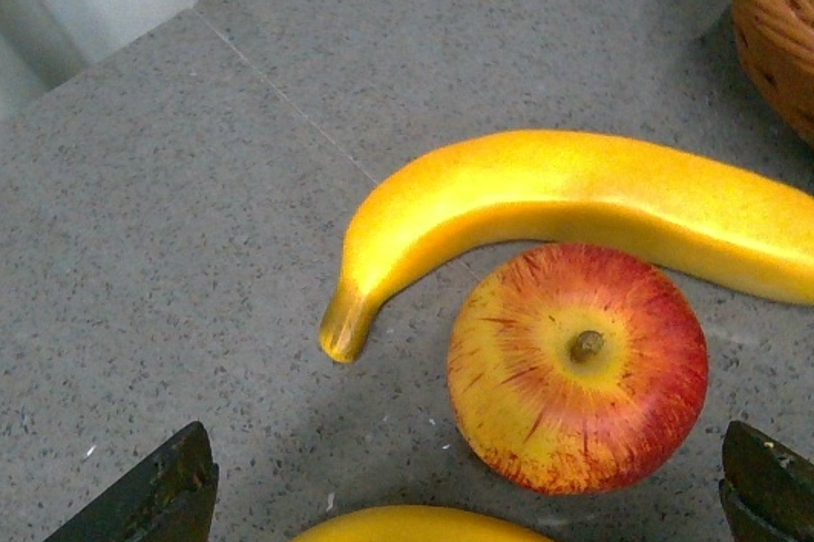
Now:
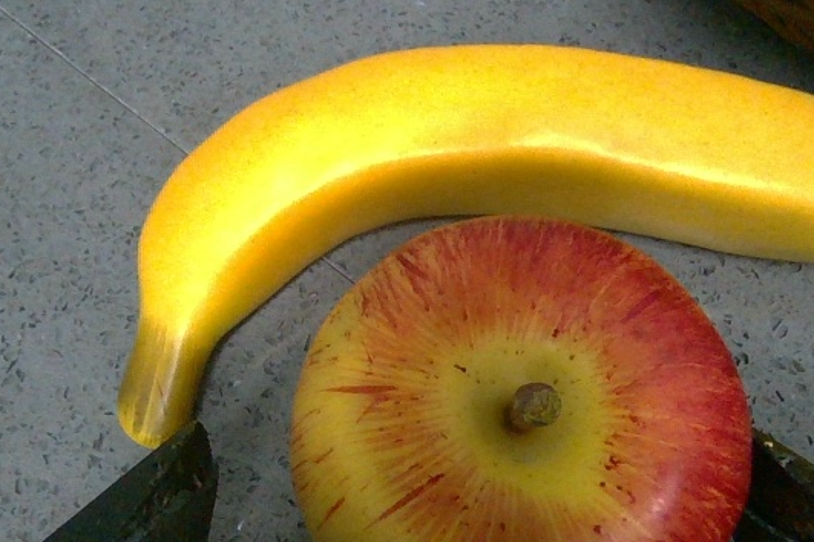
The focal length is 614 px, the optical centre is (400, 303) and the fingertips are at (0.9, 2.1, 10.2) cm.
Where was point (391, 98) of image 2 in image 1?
[520, 161]
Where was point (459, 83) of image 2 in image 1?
[565, 156]
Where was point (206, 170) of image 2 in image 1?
[396, 191]
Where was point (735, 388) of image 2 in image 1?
[699, 349]
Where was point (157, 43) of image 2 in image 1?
[351, 96]
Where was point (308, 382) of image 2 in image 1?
[468, 315]
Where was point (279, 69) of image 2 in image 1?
[436, 124]
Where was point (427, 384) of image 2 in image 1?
[533, 323]
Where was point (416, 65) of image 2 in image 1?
[539, 140]
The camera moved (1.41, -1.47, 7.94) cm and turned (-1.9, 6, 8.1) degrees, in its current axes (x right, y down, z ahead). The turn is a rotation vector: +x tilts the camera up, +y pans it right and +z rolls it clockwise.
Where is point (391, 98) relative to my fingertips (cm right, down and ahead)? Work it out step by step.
Same point in image 1: (520, 161)
Lens distortion: small
With the camera's turn undone = (520, 161) rotated by (1.9, -6, -8.1) degrees = (433, 130)
Shift in x = 433 - 391 = 42 px
Pixels from centre = 433 - 400 = 33 px
Depth = (focal length * move right - pixels from centre * move ahead) / shift = (614 * 1.41 - 33 * 7.94) / 42 = (865.74 - 262.02) / 42 = 603.72 / 42 = 14.4 cm
Right of the camera = (x - centre x) * depth / focal length = (391 - 400) * 14.4 / 614 = -0.2 cm
Down from the camera = (y - centre y) * depth / focal length = (98 - 303) * 14.4 / 614 = -4.8 cm
From the fingertips = (right, down, depth) - fingertips = (-0.2, -4.8, 14.4) - (0.9, 2.1, 10.2) = (-1.1, -6.9, 4.2) cm
Is that point where the fingertips would close? no
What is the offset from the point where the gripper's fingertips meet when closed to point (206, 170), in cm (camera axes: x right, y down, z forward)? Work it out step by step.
Same point in image 1: (396, 191)
Lens distortion: small
With the camera's turn undone = (396, 191) rotated by (1.9, -6, -8.1) degrees = (314, 175)
Shift in x = 314 - 206 = 108 px
Pixels from centre = 314 - 400 = -86 px
Depth = (focal length * move right - pixels from centre * move ahead) / shift = (614 * 1.41 - (-86) * 7.94) / 108 = (865.74 - (-682.84)) / 108 = 1548.58 / 108 = 14.3 cm
Right of the camera = (x - centre x) * depth / focal length = (206 - 400) * 14.3 / 614 = -4.5 cm
Down from the camera = (y - centre y) * depth / focal length = (170 - 303) * 14.3 / 614 = -3.1 cm
From the fingertips = (right, down, depth) - fingertips = (-4.5, -3.1, 14.3) - (0.9, 2.1, 10.2) = (-5.4, -5.2, 4.1) cm
Is that point where the fingertips would close? no
